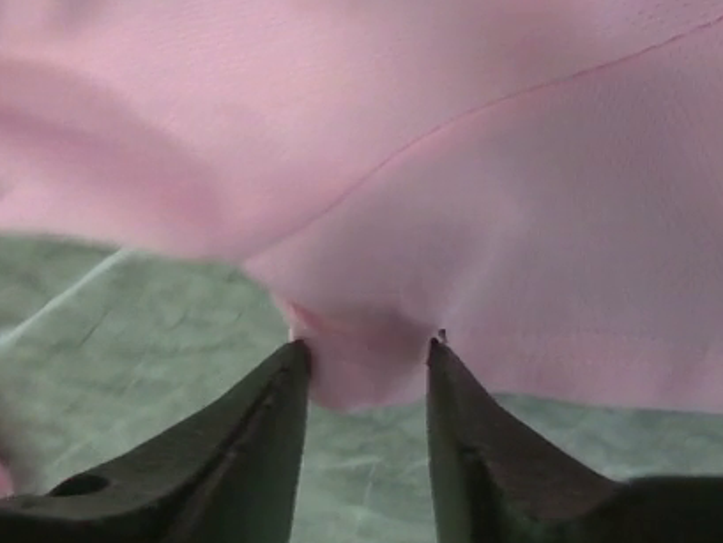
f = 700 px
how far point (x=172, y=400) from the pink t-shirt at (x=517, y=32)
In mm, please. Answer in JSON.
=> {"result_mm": 114}
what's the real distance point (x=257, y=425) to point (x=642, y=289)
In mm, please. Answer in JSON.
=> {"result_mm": 88}
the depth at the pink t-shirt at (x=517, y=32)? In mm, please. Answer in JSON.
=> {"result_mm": 116}
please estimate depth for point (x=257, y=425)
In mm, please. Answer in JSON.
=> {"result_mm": 105}
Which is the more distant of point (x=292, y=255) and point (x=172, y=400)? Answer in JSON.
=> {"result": "point (x=172, y=400)"}
